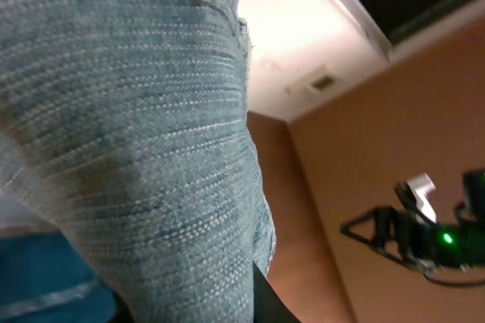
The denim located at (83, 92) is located 64 millimetres from the end effector's fingertips.
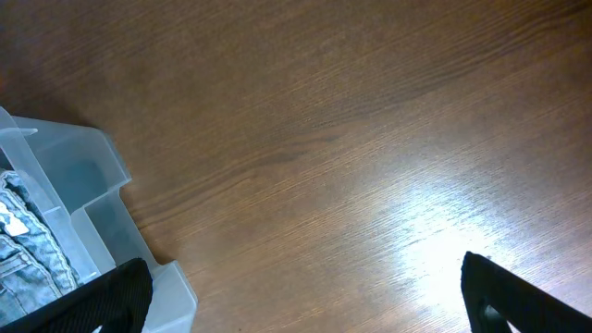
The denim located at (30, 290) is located 264 millimetres from the end effector's fingertips.
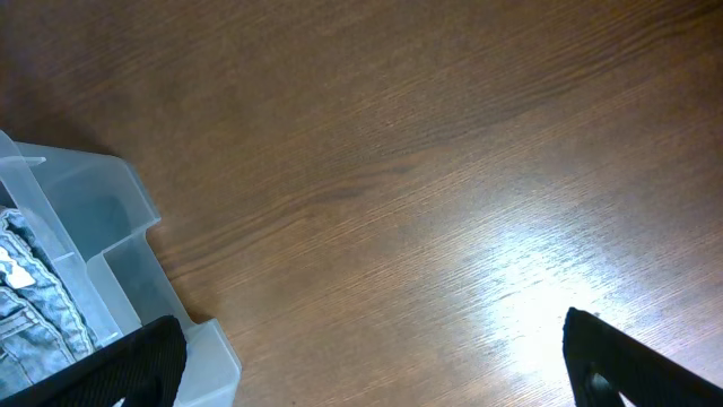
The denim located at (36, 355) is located 264 millimetres from the end effector's fingertips.
